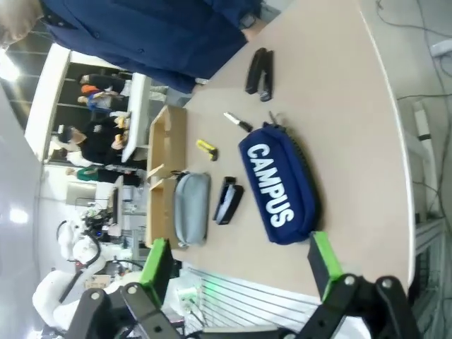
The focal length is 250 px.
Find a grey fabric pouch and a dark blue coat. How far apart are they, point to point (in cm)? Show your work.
Grey fabric pouch: at (192, 190), depth ≈ 70.3 cm
Dark blue coat: at (174, 42), depth ≈ 64.5 cm
Offset across the image ≈ 42.2 cm
Depth offset = 70.3 − 64.5 = 5.8 cm
Total distance = √(offset across the image² + depth offset²) = √(42.2² + 5.8²) = 42.6 cm
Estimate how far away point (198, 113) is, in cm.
85.2
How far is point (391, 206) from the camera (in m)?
0.288
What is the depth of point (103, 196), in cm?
630.7
